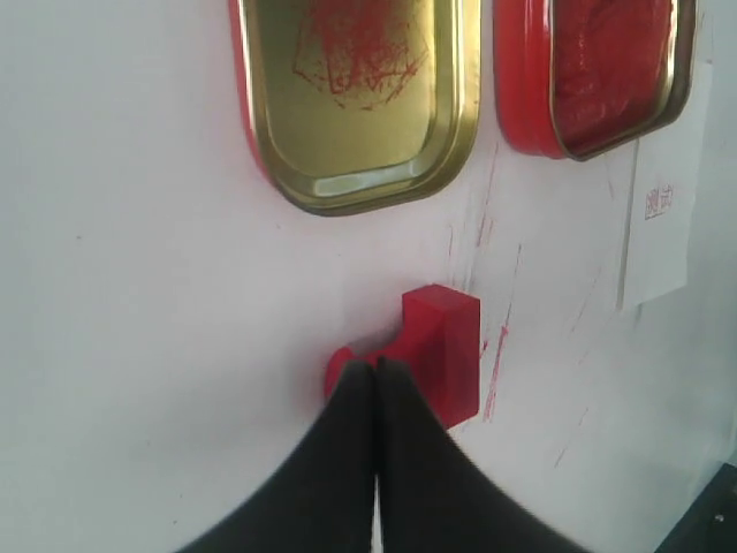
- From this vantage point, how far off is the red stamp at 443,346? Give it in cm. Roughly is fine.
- Its depth is about 18 centimeters.
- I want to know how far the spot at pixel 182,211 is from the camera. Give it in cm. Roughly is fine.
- About 13 centimeters.
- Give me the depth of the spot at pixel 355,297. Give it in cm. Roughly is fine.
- About 18 centimeters.
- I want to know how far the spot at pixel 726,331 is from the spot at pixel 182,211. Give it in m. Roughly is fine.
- Roughly 0.51 meters.
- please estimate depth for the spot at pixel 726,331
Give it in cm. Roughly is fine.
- It's about 49 centimeters away.
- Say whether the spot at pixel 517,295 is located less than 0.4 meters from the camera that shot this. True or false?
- true
